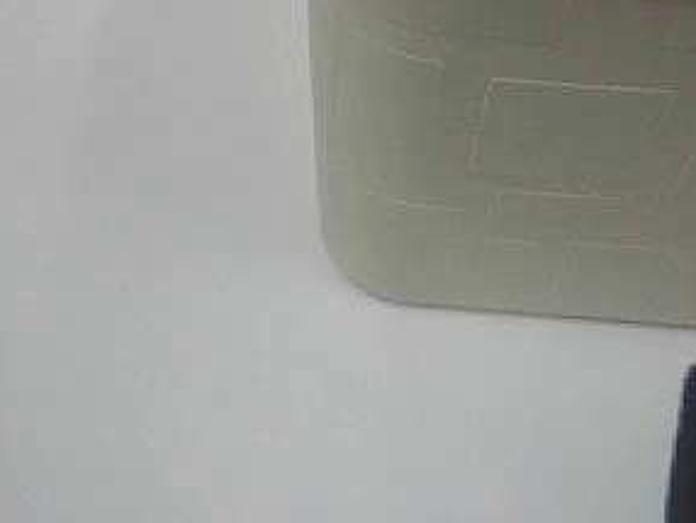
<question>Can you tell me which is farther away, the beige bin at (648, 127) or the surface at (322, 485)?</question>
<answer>the surface at (322, 485)</answer>
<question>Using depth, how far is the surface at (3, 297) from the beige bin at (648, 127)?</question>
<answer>21.7cm</answer>
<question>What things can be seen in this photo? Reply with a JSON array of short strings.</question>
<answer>["beige-grey object with a rounded corner and thin pale lines", "pale grey-white surface", "dark object at the right edge"]</answer>
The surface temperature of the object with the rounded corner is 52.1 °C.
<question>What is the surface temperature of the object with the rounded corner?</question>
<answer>52.1 °C</answer>
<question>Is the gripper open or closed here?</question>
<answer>It can't be told from this photo, since at most a small dark part that may be a gripper finger shows at the right edge.</answer>
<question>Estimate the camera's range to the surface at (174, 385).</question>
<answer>39.3cm</answer>
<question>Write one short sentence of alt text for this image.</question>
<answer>A blurry close-up of an object with a rounded corner and thin pale lines on a plain, light surface.</answer>
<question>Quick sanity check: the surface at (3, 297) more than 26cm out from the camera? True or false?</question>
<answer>true</answer>
